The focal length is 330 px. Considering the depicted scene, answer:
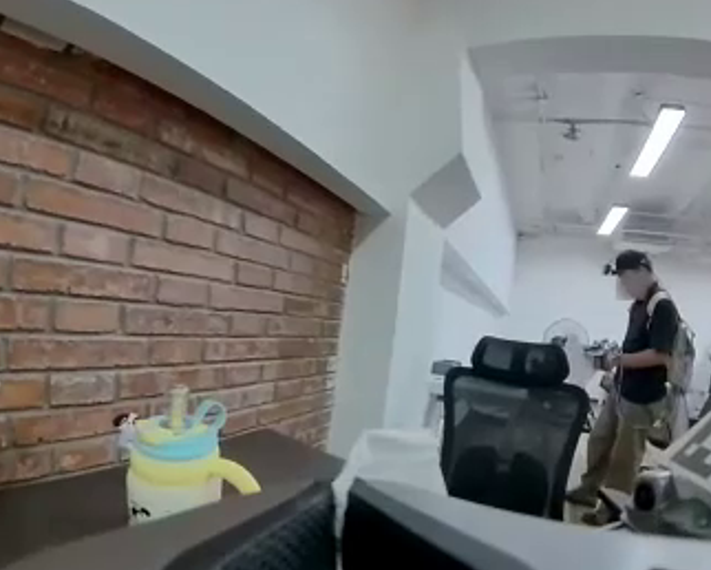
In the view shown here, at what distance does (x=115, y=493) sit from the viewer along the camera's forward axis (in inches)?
15.11

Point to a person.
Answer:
(639,385)

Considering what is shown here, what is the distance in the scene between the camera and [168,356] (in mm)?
576

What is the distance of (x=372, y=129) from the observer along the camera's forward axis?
96.3 centimetres

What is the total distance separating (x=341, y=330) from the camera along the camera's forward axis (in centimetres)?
112.8

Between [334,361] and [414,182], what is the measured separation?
0.65 m

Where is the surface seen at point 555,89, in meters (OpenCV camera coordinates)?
(1.717, -1.711, 2.501)

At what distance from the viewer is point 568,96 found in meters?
2.54

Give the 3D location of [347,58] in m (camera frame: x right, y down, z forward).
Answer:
(-0.014, -0.609, 0.820)

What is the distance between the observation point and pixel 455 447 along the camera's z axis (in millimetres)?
1101

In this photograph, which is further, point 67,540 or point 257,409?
point 257,409

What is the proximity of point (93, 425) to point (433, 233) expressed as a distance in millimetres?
1260

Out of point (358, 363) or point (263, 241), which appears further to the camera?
point (358, 363)

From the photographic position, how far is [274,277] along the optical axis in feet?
2.73

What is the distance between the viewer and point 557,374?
3.640ft

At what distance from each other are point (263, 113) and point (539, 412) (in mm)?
1231

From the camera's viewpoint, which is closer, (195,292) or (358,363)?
(195,292)

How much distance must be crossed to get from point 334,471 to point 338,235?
71.9 centimetres

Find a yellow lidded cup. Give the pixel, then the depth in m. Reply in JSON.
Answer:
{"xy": [177, 476], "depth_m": 0.302}
